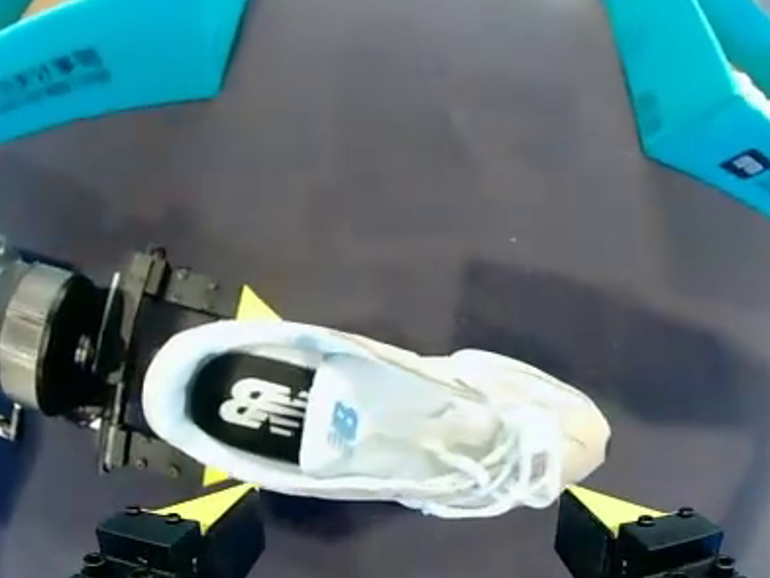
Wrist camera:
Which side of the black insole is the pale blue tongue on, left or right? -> right
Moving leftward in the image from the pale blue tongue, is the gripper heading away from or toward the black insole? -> toward
